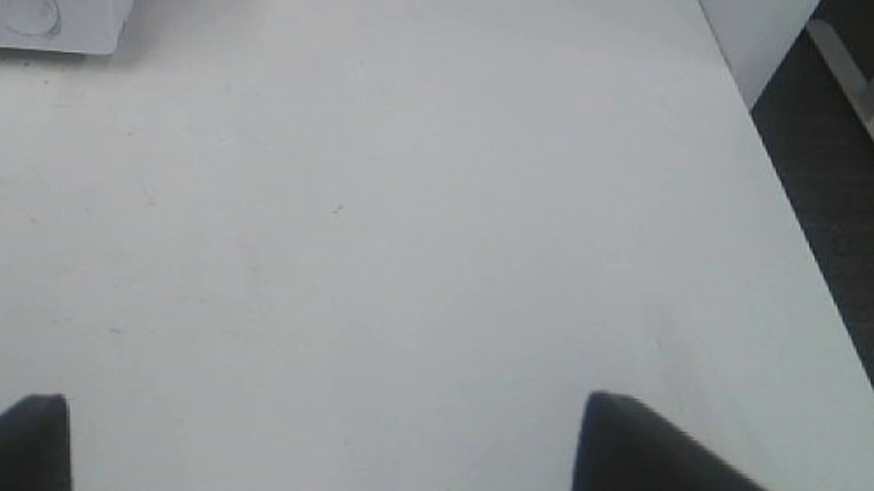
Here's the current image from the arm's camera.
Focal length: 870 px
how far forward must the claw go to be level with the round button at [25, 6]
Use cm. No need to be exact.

Around 40 cm to go.

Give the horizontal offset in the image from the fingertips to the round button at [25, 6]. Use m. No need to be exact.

0.16 m left, approximately.

